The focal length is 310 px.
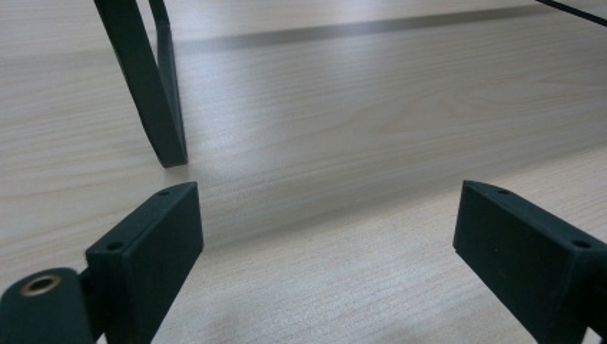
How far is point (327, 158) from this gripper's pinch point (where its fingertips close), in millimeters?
111

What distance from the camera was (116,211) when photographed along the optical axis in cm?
18.3

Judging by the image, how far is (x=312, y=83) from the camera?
297mm

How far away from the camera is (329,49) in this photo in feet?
1.160

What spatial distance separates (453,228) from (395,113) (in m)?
0.117

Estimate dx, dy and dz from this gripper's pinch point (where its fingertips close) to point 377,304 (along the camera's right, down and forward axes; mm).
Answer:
(26, 57, 37)

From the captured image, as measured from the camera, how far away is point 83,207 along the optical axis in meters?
0.183

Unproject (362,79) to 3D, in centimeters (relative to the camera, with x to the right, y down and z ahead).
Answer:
(5.8, -9.2, 30.7)

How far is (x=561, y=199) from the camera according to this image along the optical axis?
0.668 ft

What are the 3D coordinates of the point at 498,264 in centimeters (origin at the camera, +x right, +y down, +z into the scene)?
(5.3, 2.5, 8.4)

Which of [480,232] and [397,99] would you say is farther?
[397,99]

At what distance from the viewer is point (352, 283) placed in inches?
6.23

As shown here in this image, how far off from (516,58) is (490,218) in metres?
0.363

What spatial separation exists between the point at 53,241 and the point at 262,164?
125 millimetres

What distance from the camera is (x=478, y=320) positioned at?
148 mm

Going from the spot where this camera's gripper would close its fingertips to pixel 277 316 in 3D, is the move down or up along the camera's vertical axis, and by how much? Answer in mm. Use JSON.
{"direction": "down", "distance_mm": 60}

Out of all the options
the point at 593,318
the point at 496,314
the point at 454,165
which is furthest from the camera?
the point at 454,165

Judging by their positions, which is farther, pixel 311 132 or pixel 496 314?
pixel 311 132

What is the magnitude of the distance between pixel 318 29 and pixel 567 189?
0.311 metres

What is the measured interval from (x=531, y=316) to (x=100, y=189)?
0.716 ft

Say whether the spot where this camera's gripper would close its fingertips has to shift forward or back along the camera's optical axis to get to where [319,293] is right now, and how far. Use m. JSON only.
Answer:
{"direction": "forward", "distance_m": 0.040}

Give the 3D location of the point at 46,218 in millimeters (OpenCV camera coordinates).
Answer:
(-148, 26, 177)

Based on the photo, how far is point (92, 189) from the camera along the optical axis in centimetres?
19.3

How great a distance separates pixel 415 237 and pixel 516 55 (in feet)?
1.032

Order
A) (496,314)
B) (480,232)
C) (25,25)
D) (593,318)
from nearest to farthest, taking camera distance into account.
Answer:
(593,318) < (480,232) < (496,314) < (25,25)

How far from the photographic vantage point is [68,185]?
194mm
